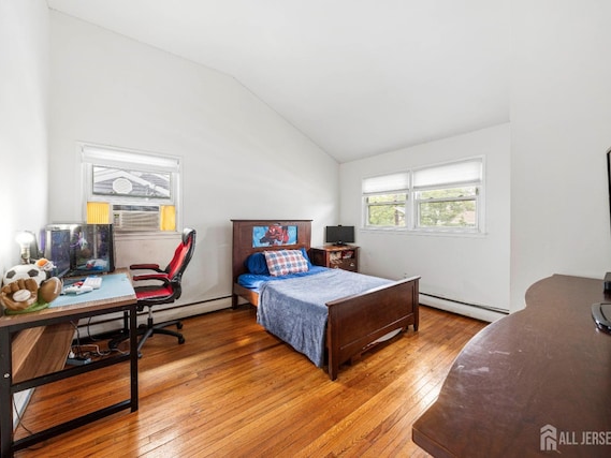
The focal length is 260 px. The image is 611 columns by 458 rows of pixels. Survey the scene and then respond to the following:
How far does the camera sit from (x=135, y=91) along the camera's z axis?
123 inches

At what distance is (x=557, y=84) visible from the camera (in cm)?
148

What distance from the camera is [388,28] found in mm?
2440

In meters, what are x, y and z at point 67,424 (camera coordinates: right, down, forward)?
(-1.44, 1.18, 1.63)

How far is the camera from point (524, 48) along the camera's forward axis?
1604 millimetres

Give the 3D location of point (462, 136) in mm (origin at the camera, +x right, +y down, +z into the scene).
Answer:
(2116, -1249, 3533)

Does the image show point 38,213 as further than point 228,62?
No

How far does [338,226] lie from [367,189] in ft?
2.88

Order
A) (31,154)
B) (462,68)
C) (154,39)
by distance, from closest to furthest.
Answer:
(31,154), (462,68), (154,39)

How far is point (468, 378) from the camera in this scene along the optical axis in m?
0.62

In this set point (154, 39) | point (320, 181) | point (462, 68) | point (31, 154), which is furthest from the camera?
point (320, 181)

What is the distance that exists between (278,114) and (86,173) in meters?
2.72

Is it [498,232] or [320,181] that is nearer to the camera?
[498,232]

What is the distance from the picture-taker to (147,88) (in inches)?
126

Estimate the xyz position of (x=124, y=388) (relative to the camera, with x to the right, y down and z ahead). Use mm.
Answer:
(-1400, 1233, 2068)

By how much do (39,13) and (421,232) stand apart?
4.83 m

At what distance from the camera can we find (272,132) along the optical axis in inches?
168

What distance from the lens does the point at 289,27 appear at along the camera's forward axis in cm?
271

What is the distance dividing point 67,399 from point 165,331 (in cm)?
93

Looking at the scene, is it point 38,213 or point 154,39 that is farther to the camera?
point 154,39

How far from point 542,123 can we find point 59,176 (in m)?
4.13

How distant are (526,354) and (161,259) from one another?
3579mm

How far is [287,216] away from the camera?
4.51 m
